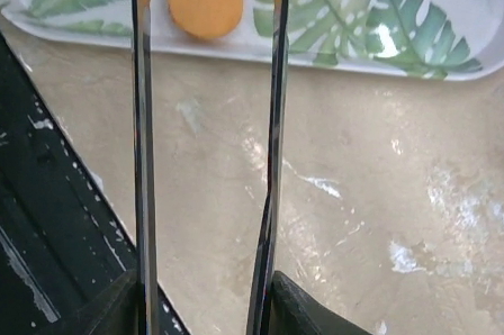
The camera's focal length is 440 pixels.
Question: To spot the leaf-patterned tray located at x=441, y=15 near the end of an edge-to-edge sweep of the photo, should the sweep begin at the right or left edge?
Answer: Left

Question: Someone directly behind the camera, looking where it looks, wants to face the leaf-patterned tray located at x=441, y=15. Should they turn right or left?
Answer: Right

